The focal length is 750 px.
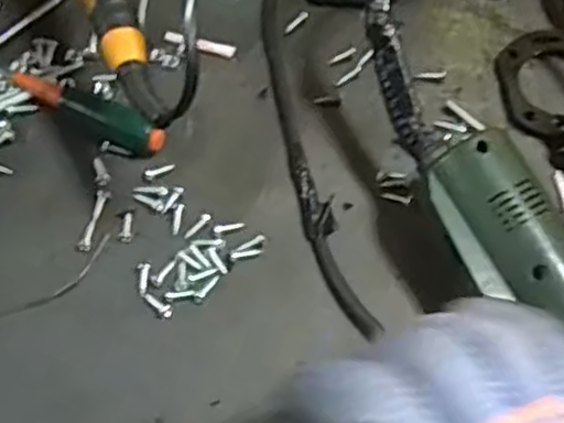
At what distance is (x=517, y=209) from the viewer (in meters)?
0.290

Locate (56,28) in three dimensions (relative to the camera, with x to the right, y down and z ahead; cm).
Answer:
(-11.2, -9.0, 38.6)

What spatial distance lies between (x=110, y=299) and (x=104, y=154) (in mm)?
71

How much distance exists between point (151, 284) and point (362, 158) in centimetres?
11.4

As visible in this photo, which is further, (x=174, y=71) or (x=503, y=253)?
(x=174, y=71)

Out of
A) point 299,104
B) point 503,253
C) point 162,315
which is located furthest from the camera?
point 299,104

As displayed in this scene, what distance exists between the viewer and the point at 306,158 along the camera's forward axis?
0.351m

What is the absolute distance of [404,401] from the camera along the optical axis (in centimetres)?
18.8

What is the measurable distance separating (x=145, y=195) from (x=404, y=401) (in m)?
0.190

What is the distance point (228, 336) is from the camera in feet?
1.032

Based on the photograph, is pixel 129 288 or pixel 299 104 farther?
pixel 299 104

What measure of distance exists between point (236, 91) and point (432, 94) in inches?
3.71

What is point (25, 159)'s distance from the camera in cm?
35.3

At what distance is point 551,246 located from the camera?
0.286 meters

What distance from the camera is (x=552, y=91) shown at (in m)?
0.376

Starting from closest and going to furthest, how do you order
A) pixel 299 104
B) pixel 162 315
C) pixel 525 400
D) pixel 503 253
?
pixel 525 400
pixel 503 253
pixel 162 315
pixel 299 104

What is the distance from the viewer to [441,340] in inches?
8.03

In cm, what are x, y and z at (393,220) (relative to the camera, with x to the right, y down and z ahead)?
(5.1, 0.5, 34.2)

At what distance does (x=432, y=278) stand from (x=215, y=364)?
0.101 m

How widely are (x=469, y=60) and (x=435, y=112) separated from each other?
0.118ft

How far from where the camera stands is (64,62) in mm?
377

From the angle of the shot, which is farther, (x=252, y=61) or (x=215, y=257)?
(x=252, y=61)

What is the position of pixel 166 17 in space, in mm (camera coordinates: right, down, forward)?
(-58, -96, 391)
